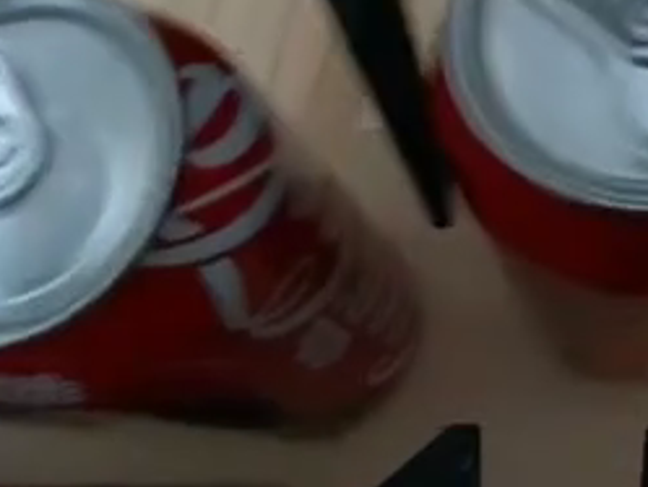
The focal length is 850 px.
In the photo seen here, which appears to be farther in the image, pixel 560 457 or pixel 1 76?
pixel 560 457

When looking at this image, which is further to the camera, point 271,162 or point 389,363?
point 389,363

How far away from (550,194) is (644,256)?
15 millimetres

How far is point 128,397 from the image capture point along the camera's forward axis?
133 mm

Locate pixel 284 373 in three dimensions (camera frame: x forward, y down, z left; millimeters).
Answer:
(157, 24, 7)

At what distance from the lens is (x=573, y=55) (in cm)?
10.9

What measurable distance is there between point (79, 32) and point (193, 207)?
0.031 metres

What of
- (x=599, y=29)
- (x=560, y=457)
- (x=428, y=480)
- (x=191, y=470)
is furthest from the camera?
(x=191, y=470)

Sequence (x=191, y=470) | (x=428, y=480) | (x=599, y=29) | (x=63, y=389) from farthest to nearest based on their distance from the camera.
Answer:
1. (x=191, y=470)
2. (x=63, y=389)
3. (x=599, y=29)
4. (x=428, y=480)

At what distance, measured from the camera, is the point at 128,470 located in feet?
0.789

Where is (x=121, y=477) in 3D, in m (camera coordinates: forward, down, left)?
(0.241, 0.065, 0.054)

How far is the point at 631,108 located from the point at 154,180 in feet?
0.207

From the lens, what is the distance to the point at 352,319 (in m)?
0.170

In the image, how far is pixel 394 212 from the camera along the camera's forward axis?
240 millimetres

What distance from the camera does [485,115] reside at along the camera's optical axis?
0.368ft

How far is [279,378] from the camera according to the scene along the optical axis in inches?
6.19

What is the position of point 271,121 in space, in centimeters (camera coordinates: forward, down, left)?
(14.1, -1.9, 0.7)

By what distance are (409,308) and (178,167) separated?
0.106m

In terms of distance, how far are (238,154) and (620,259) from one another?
0.056 metres

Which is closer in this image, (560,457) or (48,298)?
(48,298)

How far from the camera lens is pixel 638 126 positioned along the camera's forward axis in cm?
10.3

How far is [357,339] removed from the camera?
0.582ft

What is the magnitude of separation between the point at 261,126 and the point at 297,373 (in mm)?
50
